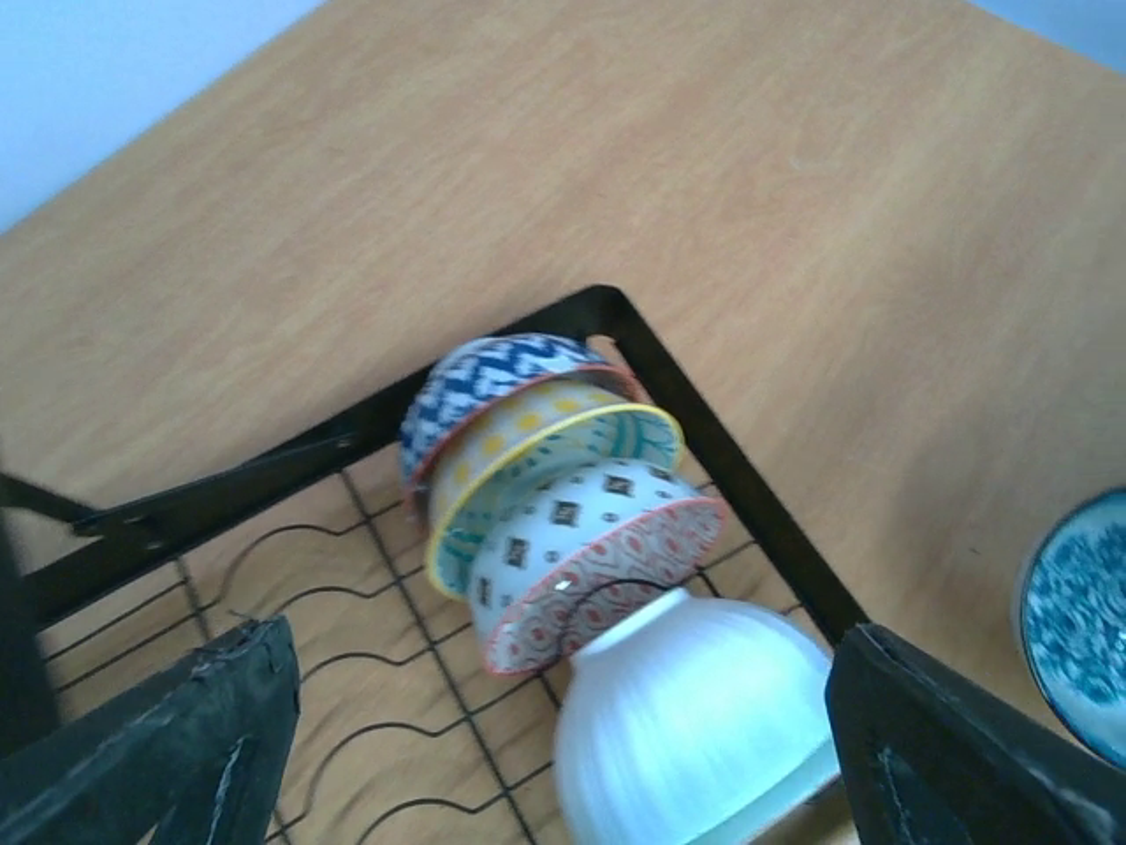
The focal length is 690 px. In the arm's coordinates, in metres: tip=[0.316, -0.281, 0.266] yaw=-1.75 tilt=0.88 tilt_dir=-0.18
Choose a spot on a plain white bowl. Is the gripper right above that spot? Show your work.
Plain white bowl: at (694, 734)
Going straight down, the gripper lands at: (564, 704)
Offset right in the image ≈ 0.040 m
Offset up in the image ≈ -0.010 m
Image right, in the arm's axes = (cos(yaw), sin(yaw)) = (cos(-1.75), sin(-1.75)) = (-0.178, -0.984)
Image up, in the arm's axes = (-sin(yaw), cos(yaw)) = (0.984, -0.178)
Move = offset right × image right + offset up × image up = 0.040 × (-0.178, -0.984) + (-0.010) × (0.984, -0.178) = (-0.017, -0.038) m
New position = tip + move = (0.316, -0.281) + (-0.017, -0.038) = (0.299, -0.319) m
Length of the move = √((-0.017)² + (-0.038)²) = 0.042 m
Lined up (within 0.02 m)? 0.042 ≥ 0.02, so no
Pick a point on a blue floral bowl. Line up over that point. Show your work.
Blue floral bowl: at (482, 370)
Going straight down, the gripper lands at: (564, 704)
Offset right in the image ≈ -0.033 m
Offset up in the image ≈ 0.119 m
Image right, in the arm's axes = (cos(yaw), sin(yaw)) = (cos(-1.75), sin(-1.75)) = (-0.178, -0.984)
Image up, in the arm's axes = (-sin(yaw), cos(yaw)) = (0.984, -0.178)
Move = offset right × image right + offset up × image up = -0.033 × (-0.178, -0.984) + 0.119 × (0.984, -0.178) = (0.123, 0.011) m
New position = tip + move = (0.316, -0.281) + (0.123, 0.011) = (0.439, -0.270) m
Length of the move = √(0.123² + 0.011²) = 0.123 m
Lined up before moving (within 0.02 m)? 0.123 ≥ 0.02, so no
